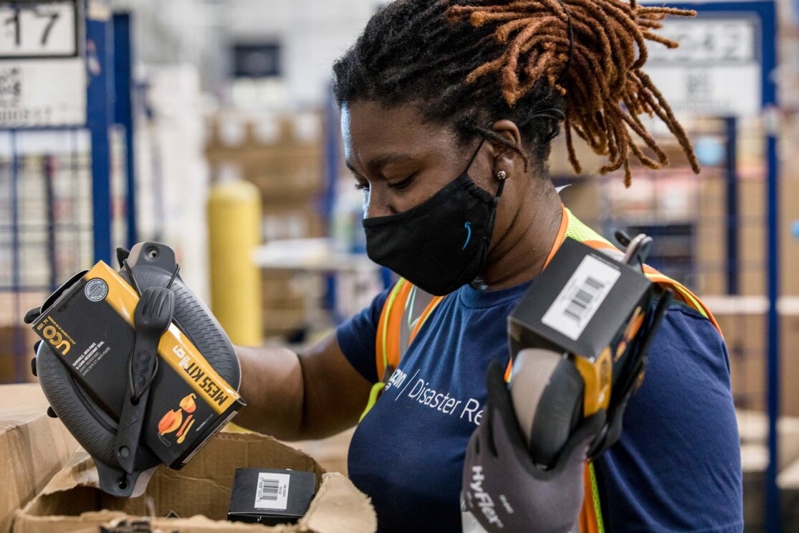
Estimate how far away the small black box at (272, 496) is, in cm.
107.0
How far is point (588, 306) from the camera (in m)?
0.88
